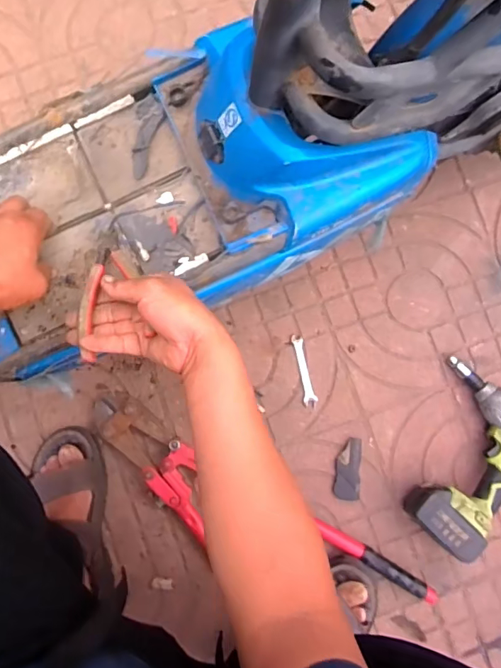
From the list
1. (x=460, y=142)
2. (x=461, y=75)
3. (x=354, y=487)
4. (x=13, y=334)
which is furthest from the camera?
(x=354, y=487)

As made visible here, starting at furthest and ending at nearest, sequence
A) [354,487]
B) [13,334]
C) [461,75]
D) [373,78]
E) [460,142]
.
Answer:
[354,487], [460,142], [13,334], [461,75], [373,78]

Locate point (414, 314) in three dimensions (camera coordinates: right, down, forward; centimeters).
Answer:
(27.0, -3.1, 78.4)

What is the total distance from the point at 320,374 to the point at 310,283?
0.496ft

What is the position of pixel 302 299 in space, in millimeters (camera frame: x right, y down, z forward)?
(85, -57, 784)

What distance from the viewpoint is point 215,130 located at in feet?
1.620

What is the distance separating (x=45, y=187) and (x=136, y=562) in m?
0.576

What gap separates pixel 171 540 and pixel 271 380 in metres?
0.303

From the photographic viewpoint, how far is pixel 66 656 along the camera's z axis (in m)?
0.370

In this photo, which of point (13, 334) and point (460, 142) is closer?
point (13, 334)

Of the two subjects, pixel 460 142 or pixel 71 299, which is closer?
pixel 71 299

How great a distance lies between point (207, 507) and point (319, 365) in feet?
1.361

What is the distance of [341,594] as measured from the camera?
74.9 cm

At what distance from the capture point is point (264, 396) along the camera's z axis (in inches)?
30.61

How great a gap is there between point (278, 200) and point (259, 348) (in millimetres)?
311

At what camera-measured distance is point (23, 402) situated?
0.769 metres

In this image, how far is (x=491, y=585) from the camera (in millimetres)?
767

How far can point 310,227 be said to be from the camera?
0.521 metres

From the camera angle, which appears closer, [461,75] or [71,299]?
[461,75]

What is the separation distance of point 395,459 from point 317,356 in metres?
0.209

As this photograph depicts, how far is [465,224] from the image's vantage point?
809 mm

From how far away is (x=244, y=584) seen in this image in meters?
0.378

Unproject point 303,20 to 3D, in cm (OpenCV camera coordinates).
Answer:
(3.9, -23.2, 35.8)
